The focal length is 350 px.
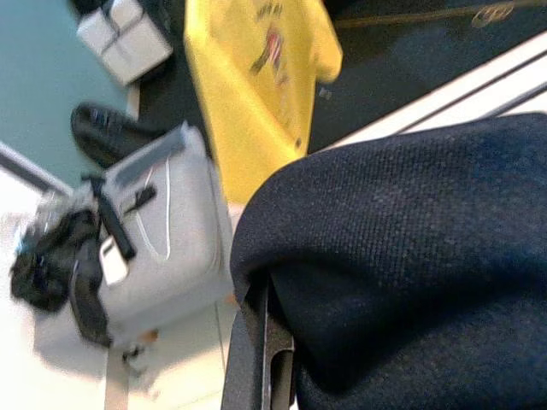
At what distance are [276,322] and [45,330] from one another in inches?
39.70

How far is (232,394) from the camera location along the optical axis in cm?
6.5

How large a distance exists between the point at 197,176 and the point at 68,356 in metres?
0.600

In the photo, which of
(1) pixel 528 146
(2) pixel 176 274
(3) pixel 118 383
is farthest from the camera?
(3) pixel 118 383

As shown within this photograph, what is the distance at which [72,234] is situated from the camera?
82.7cm

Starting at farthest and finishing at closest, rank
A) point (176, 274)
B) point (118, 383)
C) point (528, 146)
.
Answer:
point (118, 383) > point (176, 274) > point (528, 146)

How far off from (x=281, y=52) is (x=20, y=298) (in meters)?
0.785

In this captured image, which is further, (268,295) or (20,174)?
(20,174)

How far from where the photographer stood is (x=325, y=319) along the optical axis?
0.068 metres

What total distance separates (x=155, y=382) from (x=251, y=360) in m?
1.131

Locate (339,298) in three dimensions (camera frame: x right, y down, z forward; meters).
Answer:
(0.012, 0.018, 0.065)

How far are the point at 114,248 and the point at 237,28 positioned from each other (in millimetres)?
645

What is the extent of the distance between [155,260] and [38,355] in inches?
16.27

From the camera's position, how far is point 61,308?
2.765 feet

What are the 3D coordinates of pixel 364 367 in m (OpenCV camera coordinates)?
(0.018, 0.032, 0.067)

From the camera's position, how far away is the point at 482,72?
43.68 inches

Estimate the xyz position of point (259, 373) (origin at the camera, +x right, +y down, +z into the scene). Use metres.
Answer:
(-0.003, 0.032, 0.064)

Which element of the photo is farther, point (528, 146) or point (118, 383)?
point (118, 383)

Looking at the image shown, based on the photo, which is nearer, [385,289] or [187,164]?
[385,289]

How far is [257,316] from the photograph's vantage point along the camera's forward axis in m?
0.074

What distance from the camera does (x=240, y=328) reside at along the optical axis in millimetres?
76

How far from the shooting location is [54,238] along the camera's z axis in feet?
2.636

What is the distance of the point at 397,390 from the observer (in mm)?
61
